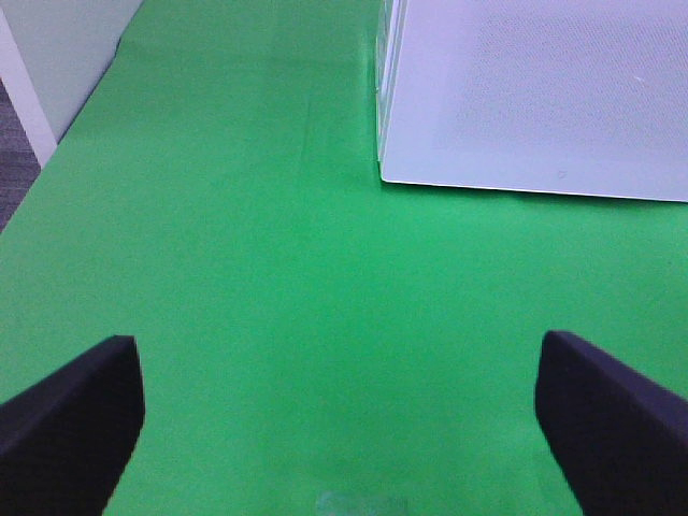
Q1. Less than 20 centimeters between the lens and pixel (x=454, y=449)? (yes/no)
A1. no

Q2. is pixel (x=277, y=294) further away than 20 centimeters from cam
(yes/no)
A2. yes

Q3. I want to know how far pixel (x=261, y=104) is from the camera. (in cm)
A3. 60.5 centimeters from the camera.

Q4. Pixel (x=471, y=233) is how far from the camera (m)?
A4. 0.481 meters from the camera.

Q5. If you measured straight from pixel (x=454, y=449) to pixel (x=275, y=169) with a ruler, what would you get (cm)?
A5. Close to 30.8 centimeters.

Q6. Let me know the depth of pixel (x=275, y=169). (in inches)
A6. About 20.9 inches from the camera.

